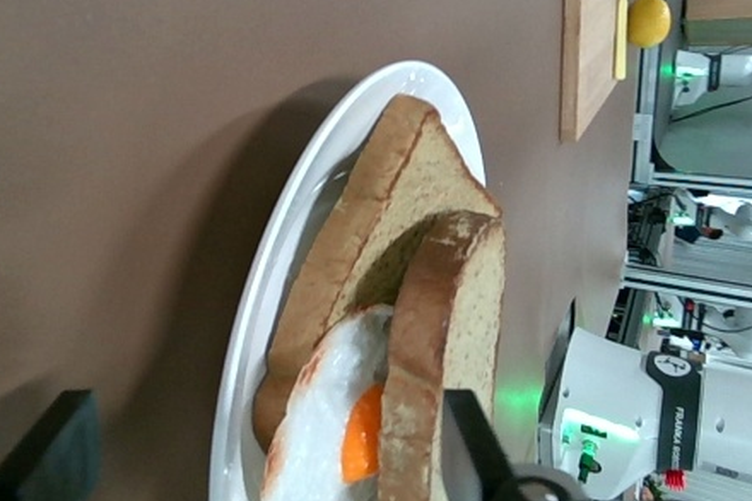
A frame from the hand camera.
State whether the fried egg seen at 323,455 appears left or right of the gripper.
Going by the photo, right.
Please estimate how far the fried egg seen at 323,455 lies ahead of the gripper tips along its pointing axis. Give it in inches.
Around 1.9 in forward.
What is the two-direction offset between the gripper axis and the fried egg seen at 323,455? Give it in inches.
Go 0.6 in right and 1.5 in down.
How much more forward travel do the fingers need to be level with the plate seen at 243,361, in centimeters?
Roughly 0.6 cm ahead of the tips.
